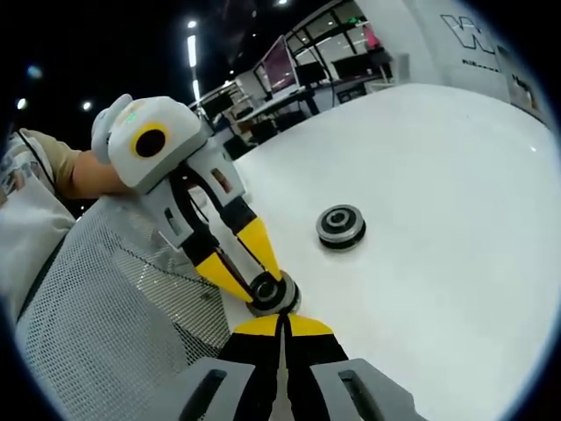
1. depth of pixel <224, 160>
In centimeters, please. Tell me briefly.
Depth: 13.3 centimetres.
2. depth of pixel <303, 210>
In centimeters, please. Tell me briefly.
Depth: 21.6 centimetres.
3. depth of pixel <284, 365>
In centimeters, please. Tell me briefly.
Depth: 10.2 centimetres.
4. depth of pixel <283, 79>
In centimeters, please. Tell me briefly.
Depth: 57.8 centimetres.
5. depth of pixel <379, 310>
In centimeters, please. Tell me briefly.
Depth: 10.3 centimetres.
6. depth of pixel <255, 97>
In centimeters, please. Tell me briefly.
Depth: 356.0 centimetres.
